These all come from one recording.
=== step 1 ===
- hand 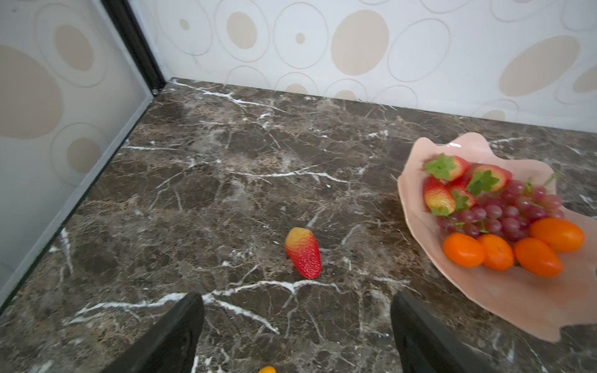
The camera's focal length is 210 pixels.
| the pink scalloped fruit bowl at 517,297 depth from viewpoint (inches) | 9.5 |
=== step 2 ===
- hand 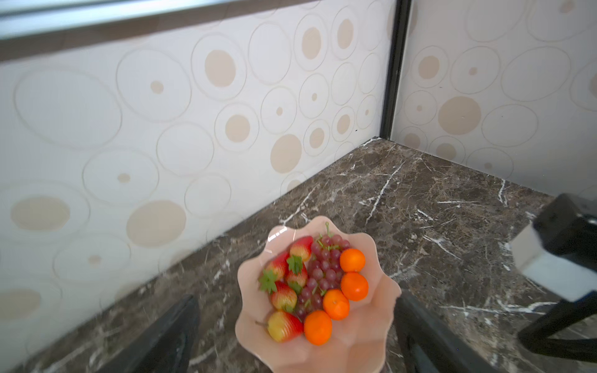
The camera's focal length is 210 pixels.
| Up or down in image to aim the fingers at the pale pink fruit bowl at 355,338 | down |
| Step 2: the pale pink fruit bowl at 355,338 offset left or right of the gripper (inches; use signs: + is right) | 3.5 |
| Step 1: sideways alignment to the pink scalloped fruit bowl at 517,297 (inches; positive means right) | 10.2 |
